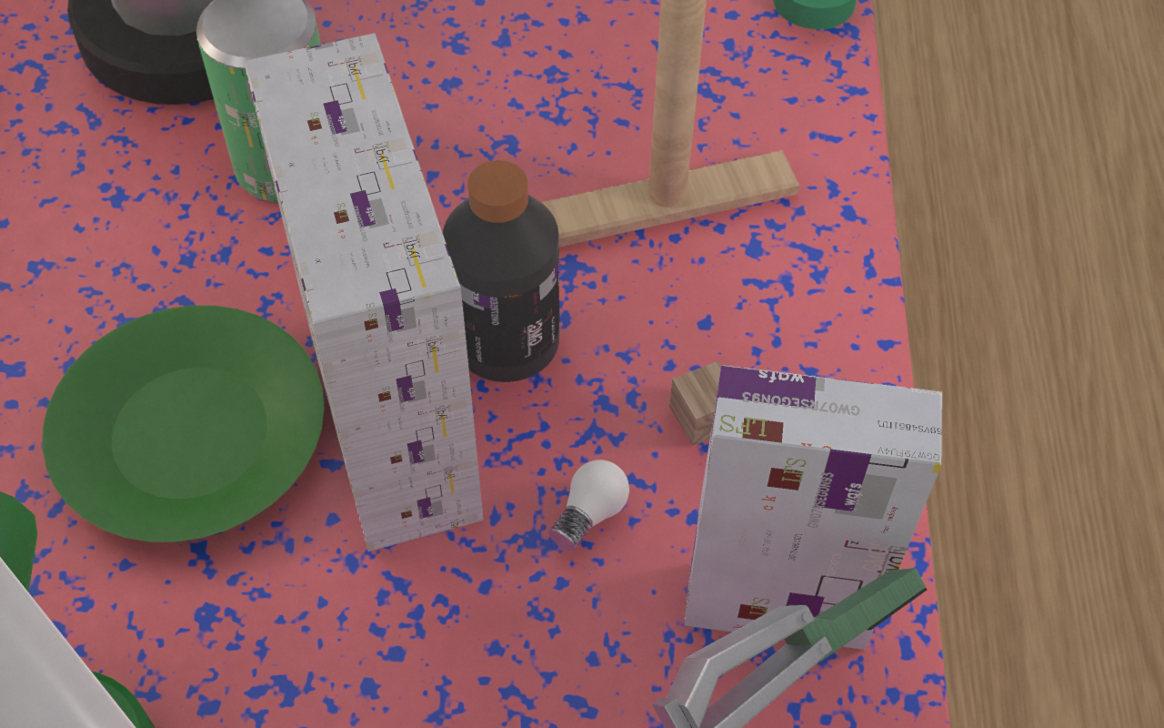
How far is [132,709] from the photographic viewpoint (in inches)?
27.75

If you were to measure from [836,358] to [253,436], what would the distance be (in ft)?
1.083

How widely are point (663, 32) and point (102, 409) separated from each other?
0.367 meters

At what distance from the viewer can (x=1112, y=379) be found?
1851 mm

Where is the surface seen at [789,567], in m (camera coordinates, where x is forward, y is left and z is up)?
(0.699, -0.096, -0.094)

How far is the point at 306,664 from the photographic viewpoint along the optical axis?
755mm

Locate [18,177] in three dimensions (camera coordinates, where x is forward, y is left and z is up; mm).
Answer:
(931, 348, 115)

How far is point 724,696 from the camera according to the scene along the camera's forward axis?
63.5 cm

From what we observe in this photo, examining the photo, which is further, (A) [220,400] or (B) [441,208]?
(B) [441,208]

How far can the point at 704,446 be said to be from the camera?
0.828 meters

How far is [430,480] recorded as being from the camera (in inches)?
29.50

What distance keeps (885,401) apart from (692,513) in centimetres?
20.4

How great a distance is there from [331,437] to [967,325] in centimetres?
123.7

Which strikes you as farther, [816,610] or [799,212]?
[799,212]

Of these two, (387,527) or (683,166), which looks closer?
(387,527)

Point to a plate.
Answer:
(183, 423)

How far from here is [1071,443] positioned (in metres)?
1.800

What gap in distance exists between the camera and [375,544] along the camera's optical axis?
786mm

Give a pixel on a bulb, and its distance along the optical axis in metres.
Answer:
(590, 501), 0.779 metres
